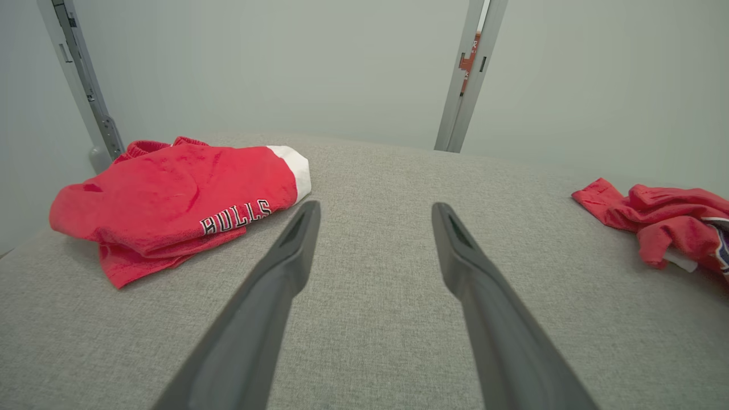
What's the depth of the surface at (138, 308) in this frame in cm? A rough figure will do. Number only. 19
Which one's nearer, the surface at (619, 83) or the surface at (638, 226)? surface at (638, 226)
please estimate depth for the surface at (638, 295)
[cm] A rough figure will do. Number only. 24
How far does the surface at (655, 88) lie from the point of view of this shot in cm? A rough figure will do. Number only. 65
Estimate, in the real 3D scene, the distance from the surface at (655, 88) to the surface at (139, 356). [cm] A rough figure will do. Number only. 107
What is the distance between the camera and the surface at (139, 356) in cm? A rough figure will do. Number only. 17
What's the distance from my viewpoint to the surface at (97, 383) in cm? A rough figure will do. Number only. 16
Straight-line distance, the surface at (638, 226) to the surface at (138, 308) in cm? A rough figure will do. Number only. 49
